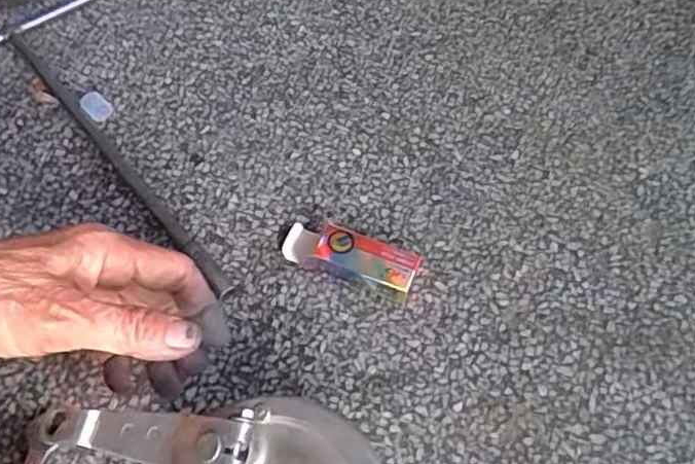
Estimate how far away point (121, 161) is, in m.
0.432
